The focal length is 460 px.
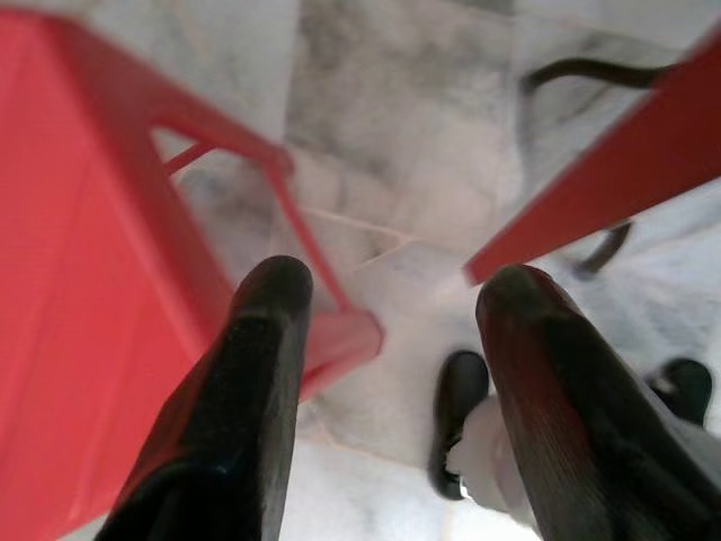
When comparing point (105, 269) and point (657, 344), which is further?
point (657, 344)

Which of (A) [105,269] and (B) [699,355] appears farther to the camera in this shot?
(B) [699,355]

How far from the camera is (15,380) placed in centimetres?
20.7

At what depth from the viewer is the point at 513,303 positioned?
87 millimetres

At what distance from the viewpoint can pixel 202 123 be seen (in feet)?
1.183

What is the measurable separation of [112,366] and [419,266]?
0.479 metres

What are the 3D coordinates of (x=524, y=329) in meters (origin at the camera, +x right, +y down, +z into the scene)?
(0.028, 0.010, 0.080)

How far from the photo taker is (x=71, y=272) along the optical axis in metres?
0.206

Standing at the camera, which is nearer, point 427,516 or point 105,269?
point 105,269

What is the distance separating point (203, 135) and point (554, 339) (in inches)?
14.23

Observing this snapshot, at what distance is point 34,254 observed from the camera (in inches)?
8.21

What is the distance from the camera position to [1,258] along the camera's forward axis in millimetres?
210

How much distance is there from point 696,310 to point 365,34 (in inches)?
23.64

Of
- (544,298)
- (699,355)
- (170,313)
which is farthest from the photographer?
(699,355)

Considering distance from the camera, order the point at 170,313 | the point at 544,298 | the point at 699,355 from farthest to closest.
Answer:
1. the point at 699,355
2. the point at 170,313
3. the point at 544,298

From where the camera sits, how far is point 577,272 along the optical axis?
2.064 feet

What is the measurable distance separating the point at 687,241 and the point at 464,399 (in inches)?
15.00

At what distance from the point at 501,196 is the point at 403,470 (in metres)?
0.404

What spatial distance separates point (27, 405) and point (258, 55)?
0.592 metres

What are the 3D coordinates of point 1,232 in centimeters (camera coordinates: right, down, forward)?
(-16.8, -1.8, 21.0)

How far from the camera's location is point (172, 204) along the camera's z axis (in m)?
0.224

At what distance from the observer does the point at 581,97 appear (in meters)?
0.627

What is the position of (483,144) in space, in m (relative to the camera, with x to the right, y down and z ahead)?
(0.169, -0.176, 0.635)
